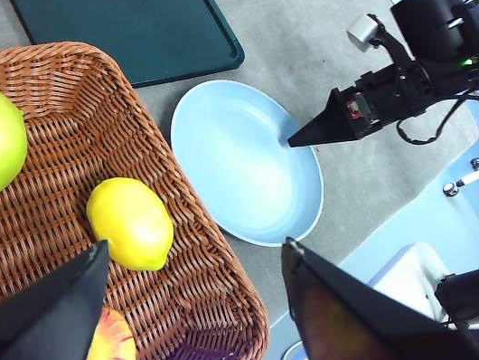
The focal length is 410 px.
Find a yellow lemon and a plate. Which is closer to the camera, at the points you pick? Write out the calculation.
Yellow lemon: at (130, 222), depth ≈ 29.7 cm
Plate: at (280, 214), depth ≈ 46.5 cm
Compare the depths: 29.7 < 46.5
Closer: yellow lemon
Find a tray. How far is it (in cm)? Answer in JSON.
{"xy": [117, 16], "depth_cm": 46.8}
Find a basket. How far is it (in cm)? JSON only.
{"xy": [199, 251], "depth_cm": 33.6}
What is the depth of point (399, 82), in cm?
40.4
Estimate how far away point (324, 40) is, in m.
0.687
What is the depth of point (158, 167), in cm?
34.6
